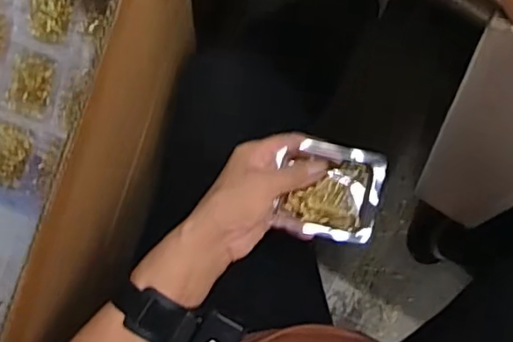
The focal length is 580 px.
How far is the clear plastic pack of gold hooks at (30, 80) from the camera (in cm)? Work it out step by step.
Edges: (40, 54), (23, 114)
True size ~ 6.9 cm
Size in pixels = sqrt((40 - 23)**2 + (114 - 54)**2) = 62 px
Depth = focal length * true size / size in pixels = 580 * 6.9 / 62 = 64.5 cm
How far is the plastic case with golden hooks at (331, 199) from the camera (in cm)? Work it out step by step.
Edges: (276, 164), (387, 164)
True size ~ 9.3 cm
Size in pixels = 387 - 276 = 111 px
Depth = focal length * true size / size in pixels = 580 * 9.3 / 111 = 48.6 cm
